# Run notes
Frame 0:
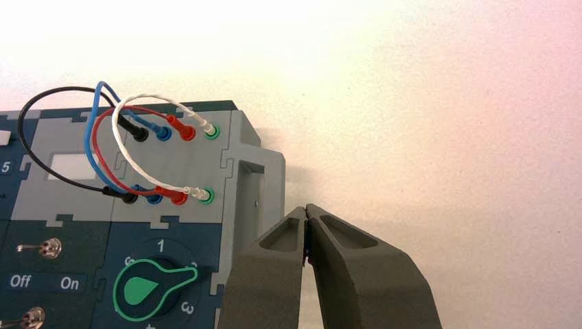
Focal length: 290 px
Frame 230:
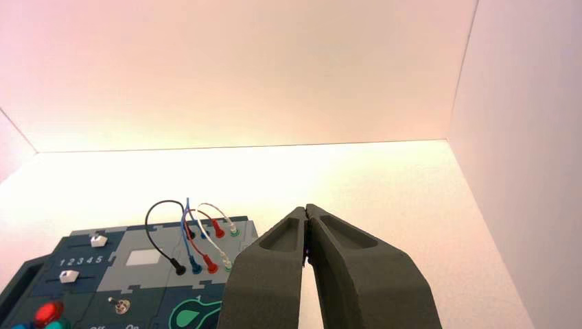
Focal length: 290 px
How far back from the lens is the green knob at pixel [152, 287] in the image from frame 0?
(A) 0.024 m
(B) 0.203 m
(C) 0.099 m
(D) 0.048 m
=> B
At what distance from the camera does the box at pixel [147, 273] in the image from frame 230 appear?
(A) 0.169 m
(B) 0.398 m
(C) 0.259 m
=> B
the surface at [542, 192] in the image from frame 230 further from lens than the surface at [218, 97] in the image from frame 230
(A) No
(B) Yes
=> A
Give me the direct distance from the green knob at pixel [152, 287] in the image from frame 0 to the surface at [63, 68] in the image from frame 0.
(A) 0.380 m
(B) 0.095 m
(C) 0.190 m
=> A
